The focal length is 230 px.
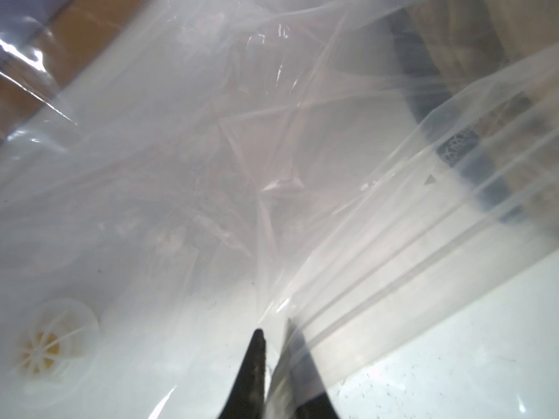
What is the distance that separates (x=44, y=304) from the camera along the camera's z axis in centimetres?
15.1

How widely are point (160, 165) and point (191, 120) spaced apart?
41 millimetres

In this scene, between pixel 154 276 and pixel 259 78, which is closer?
pixel 154 276

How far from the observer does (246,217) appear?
17.9 centimetres

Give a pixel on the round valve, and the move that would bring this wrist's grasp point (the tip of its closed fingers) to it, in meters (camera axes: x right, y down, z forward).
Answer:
(53, 345), offset (-0.143, 0.033, 0.053)

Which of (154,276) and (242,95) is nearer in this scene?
(154,276)

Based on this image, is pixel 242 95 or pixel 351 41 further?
pixel 351 41

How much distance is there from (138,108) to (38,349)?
16.5 centimetres

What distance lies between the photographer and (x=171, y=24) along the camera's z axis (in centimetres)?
18.8

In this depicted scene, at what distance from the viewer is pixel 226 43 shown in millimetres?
195

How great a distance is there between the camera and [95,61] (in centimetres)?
17.4

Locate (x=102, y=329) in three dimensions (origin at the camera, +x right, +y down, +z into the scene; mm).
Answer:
(-117, 74, 155)

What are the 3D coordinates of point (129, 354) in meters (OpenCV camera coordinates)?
(-0.100, 0.090, 0.155)

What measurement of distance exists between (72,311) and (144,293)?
45mm

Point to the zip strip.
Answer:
(394,286)

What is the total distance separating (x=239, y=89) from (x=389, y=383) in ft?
0.81

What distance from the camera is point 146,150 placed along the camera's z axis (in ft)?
0.57

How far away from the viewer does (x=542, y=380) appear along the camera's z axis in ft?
0.68

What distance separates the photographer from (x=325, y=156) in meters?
0.20
